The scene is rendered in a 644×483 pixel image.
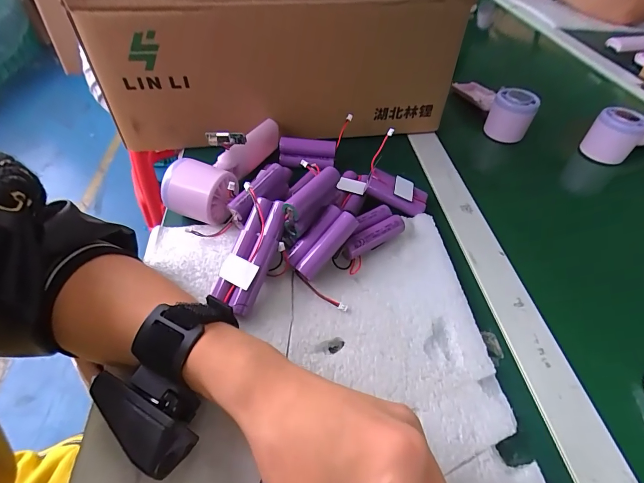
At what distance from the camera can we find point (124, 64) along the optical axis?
0.371 metres

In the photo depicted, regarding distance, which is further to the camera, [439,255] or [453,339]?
[439,255]

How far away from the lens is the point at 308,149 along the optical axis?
1.376ft

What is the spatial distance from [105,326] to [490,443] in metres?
0.256

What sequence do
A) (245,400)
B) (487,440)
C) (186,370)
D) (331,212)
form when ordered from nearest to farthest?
(245,400) → (186,370) → (487,440) → (331,212)

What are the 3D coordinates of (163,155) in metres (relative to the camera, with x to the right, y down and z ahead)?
(-0.652, -0.354, 1.481)

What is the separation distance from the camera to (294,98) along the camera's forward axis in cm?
45.1

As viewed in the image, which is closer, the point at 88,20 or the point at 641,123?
the point at 88,20

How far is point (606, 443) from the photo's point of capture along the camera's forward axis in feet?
0.805

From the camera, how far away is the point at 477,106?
53.8 cm

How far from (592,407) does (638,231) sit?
422mm

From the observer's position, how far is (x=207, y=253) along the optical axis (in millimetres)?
334

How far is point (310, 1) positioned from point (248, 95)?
0.142 metres

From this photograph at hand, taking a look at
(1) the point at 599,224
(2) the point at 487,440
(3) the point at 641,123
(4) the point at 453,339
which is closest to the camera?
(2) the point at 487,440

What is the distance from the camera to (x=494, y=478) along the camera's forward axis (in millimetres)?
219

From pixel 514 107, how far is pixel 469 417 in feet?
1.381

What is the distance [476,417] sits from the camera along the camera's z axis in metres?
0.241

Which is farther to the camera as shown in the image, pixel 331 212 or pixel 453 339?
pixel 331 212

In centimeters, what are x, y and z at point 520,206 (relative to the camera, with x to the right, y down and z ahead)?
(30.7, -5.4, 55.8)

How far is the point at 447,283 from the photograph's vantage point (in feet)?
1.039

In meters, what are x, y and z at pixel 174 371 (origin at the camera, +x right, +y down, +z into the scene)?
(-0.085, 0.075, 0.207)

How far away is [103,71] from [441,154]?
41.0cm

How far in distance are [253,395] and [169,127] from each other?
364 millimetres
